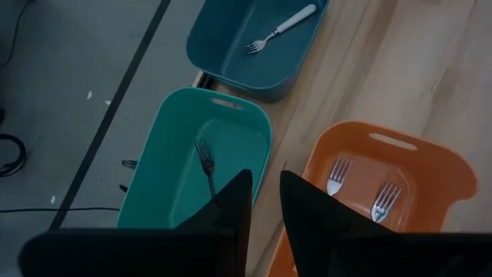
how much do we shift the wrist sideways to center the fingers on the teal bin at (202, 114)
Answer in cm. left: 9.5
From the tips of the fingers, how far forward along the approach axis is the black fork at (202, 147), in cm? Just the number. 35.4
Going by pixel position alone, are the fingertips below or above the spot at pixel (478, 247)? Above.
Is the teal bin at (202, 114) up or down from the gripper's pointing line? down
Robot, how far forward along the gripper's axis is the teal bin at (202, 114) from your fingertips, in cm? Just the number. 35.5
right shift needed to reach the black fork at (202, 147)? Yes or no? No.
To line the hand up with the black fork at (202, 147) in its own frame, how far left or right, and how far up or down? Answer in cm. left: 9.9 / down: 12.1
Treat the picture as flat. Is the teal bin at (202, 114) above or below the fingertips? Above.
